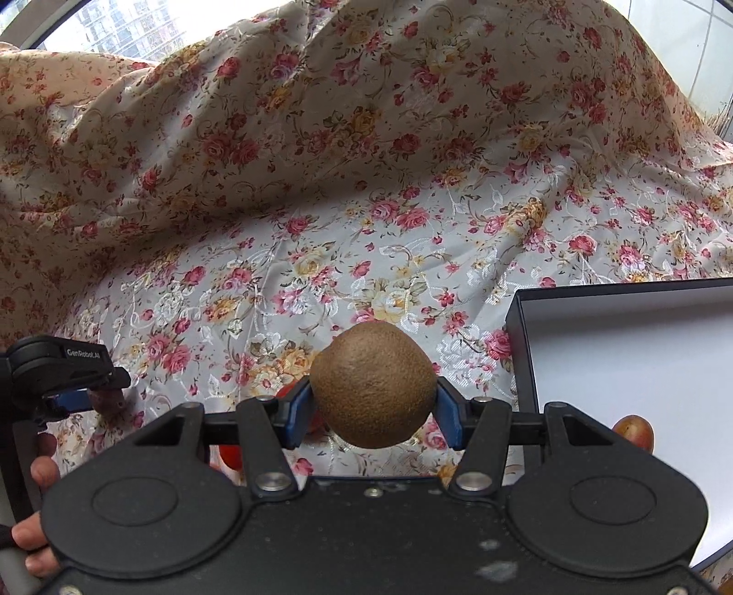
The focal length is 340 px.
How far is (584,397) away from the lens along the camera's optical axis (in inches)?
7.67

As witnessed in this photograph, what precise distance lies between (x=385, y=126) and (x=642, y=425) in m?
0.309

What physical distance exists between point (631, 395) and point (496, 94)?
28.1 centimetres

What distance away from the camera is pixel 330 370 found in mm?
112

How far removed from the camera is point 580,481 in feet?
0.163

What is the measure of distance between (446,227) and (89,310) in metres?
0.409

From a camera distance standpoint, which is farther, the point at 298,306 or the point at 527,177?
the point at 527,177

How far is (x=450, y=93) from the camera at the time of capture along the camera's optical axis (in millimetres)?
262

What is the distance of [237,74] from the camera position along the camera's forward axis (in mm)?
235

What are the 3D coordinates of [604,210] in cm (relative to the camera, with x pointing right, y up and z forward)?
(23.2, 9.0, 28.3)

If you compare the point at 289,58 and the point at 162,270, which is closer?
the point at 289,58

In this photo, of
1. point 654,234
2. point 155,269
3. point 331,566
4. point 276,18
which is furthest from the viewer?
point 155,269

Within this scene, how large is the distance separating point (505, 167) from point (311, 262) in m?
0.204

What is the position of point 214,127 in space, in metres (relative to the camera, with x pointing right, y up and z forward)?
(-0.148, 0.158, 0.260)

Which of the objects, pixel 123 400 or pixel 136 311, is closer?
pixel 123 400

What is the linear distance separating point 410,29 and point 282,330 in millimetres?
276

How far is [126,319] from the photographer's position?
0.924 ft

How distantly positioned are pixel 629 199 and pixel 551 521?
38.4 cm

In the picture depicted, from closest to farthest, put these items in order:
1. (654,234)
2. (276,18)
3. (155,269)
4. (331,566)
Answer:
(331,566), (276,18), (654,234), (155,269)

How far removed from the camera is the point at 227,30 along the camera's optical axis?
22.3 cm

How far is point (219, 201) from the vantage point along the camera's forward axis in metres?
0.324

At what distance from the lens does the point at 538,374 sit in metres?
0.209

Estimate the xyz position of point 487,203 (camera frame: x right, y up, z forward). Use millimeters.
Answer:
(103, 89, 297)
